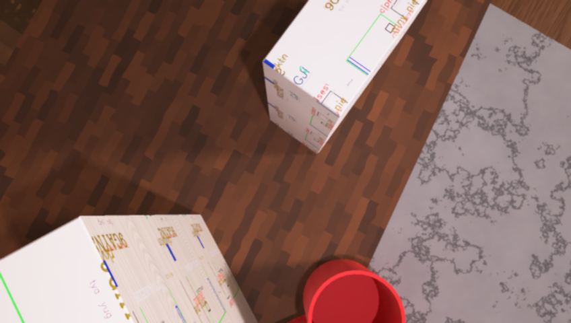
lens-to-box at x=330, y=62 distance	12.7 inches.
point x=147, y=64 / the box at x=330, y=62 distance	11.1 inches.
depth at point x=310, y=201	20.4 inches.
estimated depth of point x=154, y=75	21.0 inches.
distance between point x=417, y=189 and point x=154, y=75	12.2 inches.
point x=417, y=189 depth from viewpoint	20.5 inches.
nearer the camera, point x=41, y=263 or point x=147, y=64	Point x=41, y=263.
